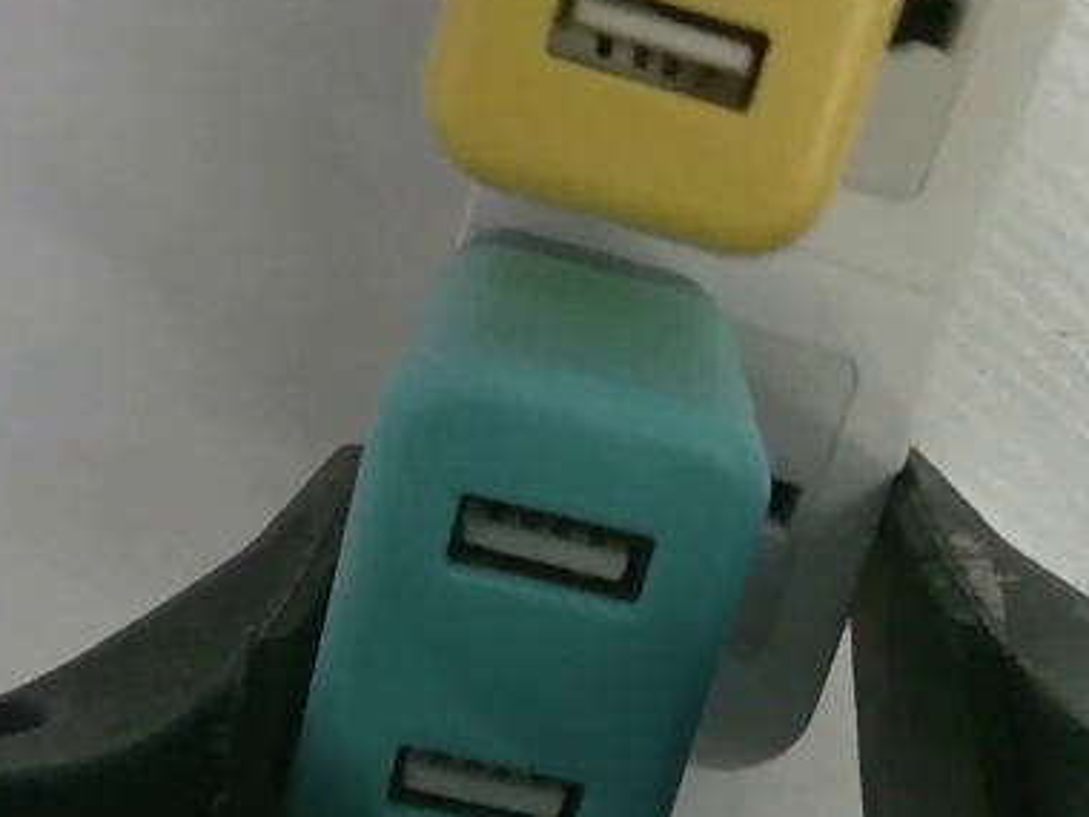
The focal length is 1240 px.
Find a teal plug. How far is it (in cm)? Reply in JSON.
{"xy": [557, 500], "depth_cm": 7.9}
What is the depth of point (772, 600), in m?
0.121
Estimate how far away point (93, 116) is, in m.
0.148
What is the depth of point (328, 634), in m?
0.080
